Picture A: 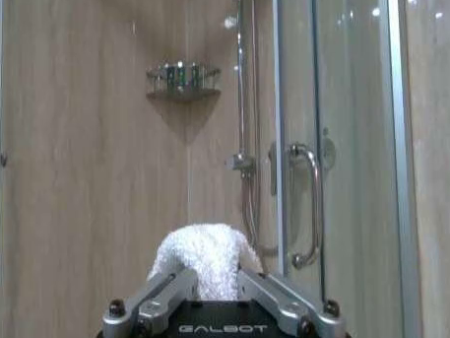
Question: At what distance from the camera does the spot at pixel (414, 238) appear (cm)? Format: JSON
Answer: {"value_cm": 73.3}

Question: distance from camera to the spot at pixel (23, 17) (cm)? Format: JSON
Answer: {"value_cm": 98.1}

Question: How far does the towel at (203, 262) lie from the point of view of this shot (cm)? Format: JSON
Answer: {"value_cm": 17.5}

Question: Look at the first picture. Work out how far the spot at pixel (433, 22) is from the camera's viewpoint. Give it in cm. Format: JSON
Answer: {"value_cm": 72.9}

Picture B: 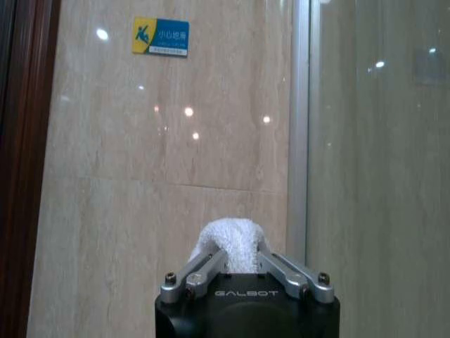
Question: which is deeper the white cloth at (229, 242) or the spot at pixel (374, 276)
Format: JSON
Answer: {"value": "spot at pixel (374, 276)"}

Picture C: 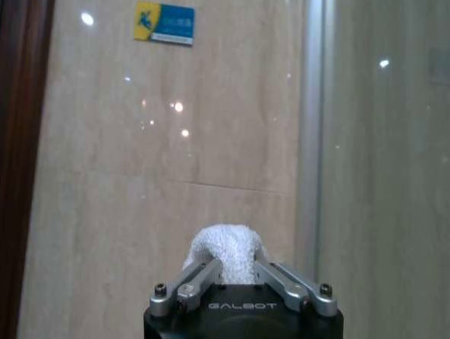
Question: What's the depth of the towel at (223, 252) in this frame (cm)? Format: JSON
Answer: {"value_cm": 17.4}

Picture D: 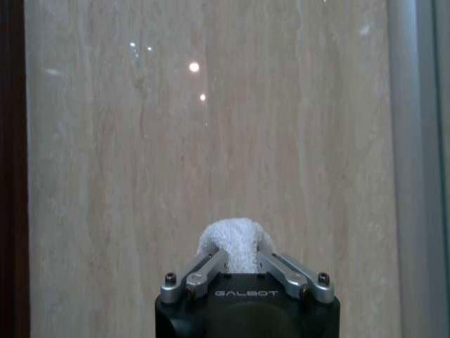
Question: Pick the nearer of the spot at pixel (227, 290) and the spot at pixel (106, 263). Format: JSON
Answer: {"value": "spot at pixel (227, 290)"}

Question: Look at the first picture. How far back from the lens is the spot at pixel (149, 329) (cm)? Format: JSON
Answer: {"value_cm": 12.0}

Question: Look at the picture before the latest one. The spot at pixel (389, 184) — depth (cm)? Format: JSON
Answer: {"value_cm": 54.0}

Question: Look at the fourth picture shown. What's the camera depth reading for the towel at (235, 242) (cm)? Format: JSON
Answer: {"value_cm": 17.2}

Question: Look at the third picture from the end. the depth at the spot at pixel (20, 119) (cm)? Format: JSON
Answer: {"value_cm": 45.0}

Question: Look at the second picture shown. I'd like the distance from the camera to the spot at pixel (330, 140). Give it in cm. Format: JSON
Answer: {"value_cm": 46.4}

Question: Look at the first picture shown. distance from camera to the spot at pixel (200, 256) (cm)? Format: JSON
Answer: {"value_cm": 17.8}

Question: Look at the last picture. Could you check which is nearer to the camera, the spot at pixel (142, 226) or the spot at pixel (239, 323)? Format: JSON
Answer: {"value": "spot at pixel (239, 323)"}

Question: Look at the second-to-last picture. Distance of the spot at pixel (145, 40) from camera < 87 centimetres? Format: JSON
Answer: {"value": true}

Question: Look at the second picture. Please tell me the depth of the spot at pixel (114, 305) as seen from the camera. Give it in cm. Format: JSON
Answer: {"value_cm": 43.8}

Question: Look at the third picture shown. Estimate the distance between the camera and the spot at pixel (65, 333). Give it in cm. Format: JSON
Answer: {"value_cm": 42.9}

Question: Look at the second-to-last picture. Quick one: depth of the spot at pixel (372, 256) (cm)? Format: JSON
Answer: {"value_cm": 47.9}

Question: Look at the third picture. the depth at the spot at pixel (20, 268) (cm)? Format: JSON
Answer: {"value_cm": 42.3}

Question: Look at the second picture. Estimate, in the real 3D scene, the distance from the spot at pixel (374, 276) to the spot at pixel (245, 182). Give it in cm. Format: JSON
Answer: {"value_cm": 31.8}

